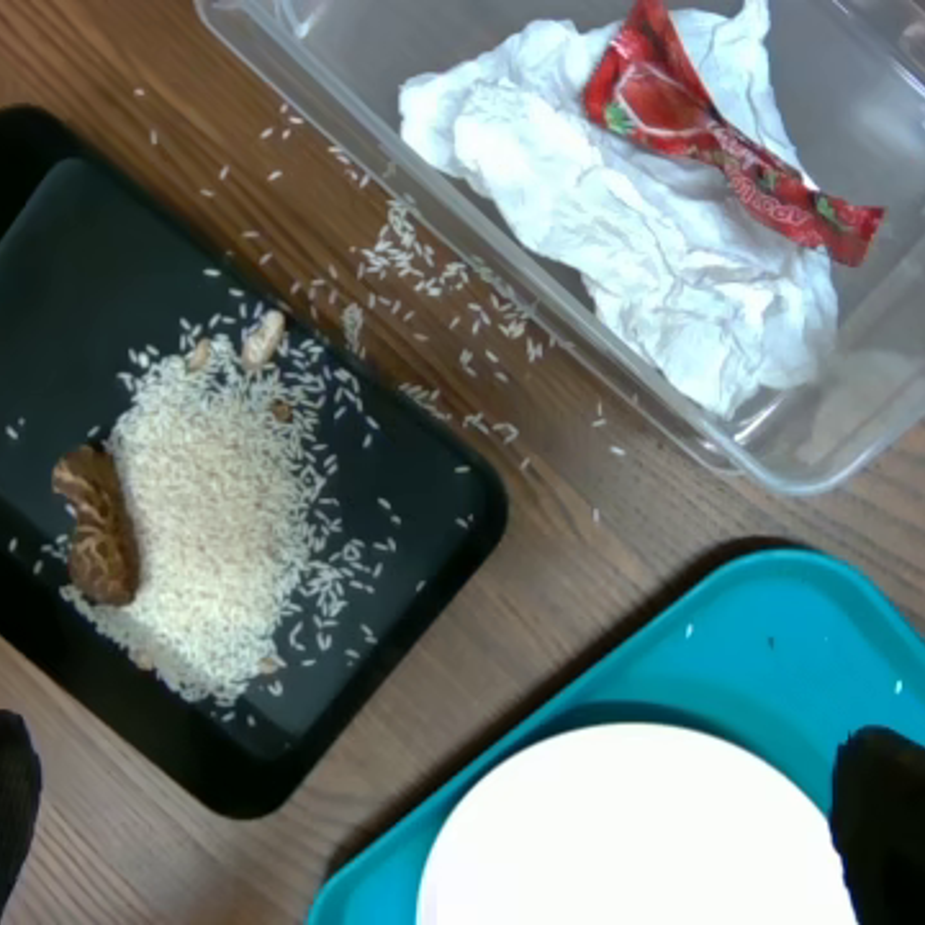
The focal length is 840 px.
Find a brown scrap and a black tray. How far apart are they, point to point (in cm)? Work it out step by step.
Brown scrap: pixel (104, 561), depth: about 35.6 cm
Black tray: pixel (44, 278), depth: about 37.3 cm
Offset in the image plane: about 12.9 cm
Depth offset = 37.3 - 35.6 = 1.7 cm
Total distance = sqrt(offset in the image plane^2 + depth offset^2) = sqrt(12.9^2 + 1.7^2) = 13.0 cm
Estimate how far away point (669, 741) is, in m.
0.355
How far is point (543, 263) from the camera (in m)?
0.352
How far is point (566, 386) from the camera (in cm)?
36.0
